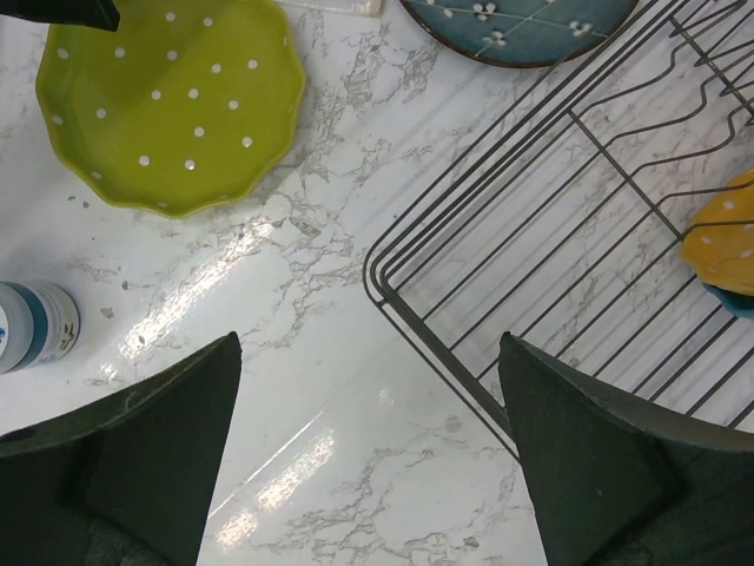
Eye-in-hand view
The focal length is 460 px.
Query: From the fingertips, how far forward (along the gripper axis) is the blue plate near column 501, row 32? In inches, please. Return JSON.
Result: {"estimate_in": 11.8}
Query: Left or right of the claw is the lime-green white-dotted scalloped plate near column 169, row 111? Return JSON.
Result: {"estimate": "left"}
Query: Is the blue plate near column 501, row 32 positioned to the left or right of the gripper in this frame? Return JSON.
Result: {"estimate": "right"}
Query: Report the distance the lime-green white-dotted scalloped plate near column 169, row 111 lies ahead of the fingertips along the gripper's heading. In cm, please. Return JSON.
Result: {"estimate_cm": 24.9}
